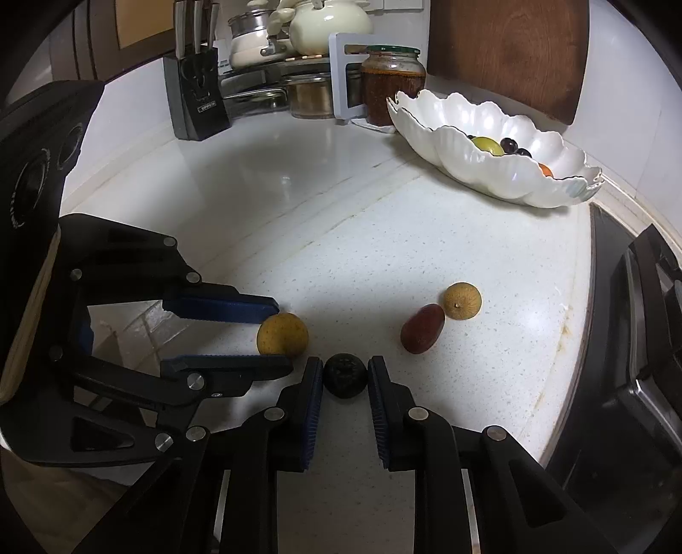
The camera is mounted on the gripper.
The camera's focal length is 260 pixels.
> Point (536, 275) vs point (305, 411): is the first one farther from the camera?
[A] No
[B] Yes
B
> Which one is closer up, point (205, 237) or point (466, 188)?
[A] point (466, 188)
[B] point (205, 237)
B
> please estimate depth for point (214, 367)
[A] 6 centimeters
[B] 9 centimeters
B
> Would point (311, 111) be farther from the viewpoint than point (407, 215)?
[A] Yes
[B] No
A
